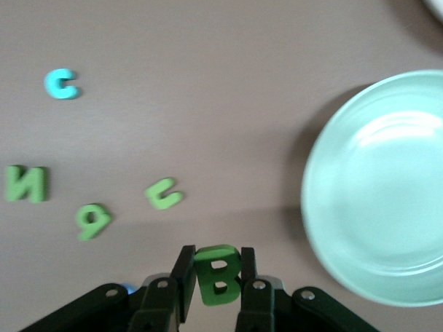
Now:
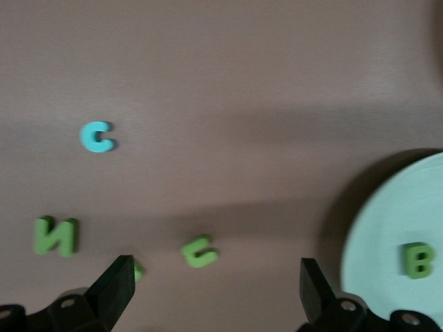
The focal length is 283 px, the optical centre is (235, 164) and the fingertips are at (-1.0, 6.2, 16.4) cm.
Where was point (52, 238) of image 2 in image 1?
[22, 185]
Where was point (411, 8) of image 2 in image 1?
out of view
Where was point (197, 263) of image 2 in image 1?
[162, 204]
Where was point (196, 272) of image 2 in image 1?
[161, 214]
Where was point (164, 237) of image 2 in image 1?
[129, 181]
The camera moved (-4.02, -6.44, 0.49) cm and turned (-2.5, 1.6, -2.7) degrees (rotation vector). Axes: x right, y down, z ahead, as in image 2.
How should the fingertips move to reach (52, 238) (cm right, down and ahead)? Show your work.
In image 1: (22, 185)
Lens distortion: small
Corrected for the turn = (22, 185) rotated by (2.5, -1.6, 2.7) degrees = (9, 163)
Disparity in y = 163 − 238 = -75 px
Pixels from centre = 163 − 164 = -1 px
Depth = (focal length × move down − pixels from centre × move ahead) ÷ disparity = (283 × (-6.44) − (-1) × 0.49) ÷ (-75) = (-1822.52 − (-0.49)) ÷ (-75) = -1822.03 ÷ (-75) = 24.3 cm
Right of the camera ≈ -15.9 cm
Down from the camera ≈ 6.4 cm
From the fingertips = (right, down, depth) − fingertips = (-15.9, 6.4, 24.3) − (-1.0, 6.2, 16.4) = (-14.9, 0.2, 7.9) cm
Between the fingers? no
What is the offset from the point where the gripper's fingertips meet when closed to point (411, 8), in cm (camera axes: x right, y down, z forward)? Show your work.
In image 1: out of view, so can't triangulate
Estimated depth ≈ 22.9 cm
Right of the camera ≈ 14.4 cm
Down from the camera ≈ -12.8 cm
From the fingertips = (right, down, depth) − fingertips = (14.4, -12.8, 22.9) − (-1.0, 6.2, 16.4) = (15.4, -19.0, 6.5) cm
Between the fingers? no
